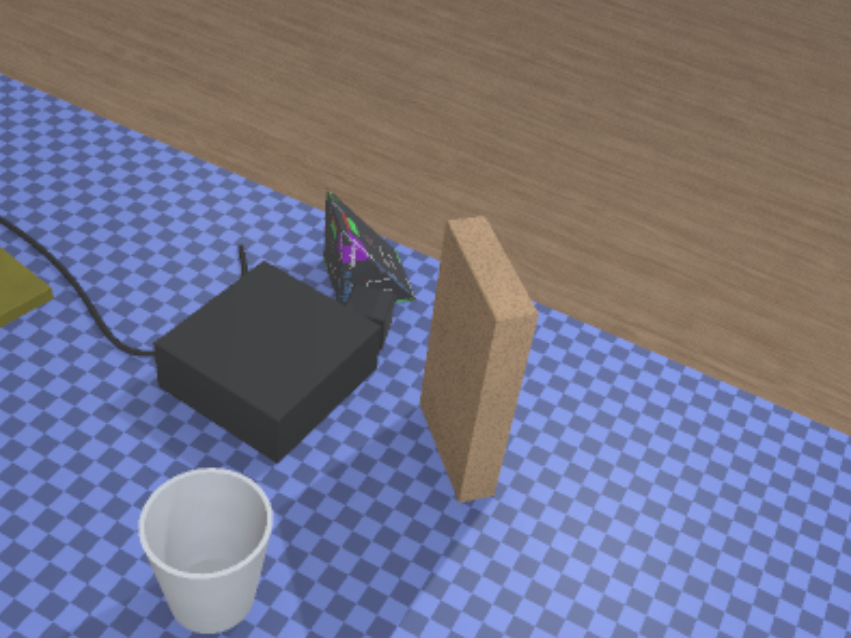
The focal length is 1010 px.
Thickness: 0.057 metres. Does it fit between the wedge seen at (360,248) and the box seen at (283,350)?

no

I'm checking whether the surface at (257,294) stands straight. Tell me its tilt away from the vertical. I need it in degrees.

90 degrees

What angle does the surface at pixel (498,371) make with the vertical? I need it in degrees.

0 degrees

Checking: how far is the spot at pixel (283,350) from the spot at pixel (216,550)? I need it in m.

0.146 metres

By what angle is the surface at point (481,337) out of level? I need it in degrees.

89 degrees

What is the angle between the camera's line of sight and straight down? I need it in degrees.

46 degrees

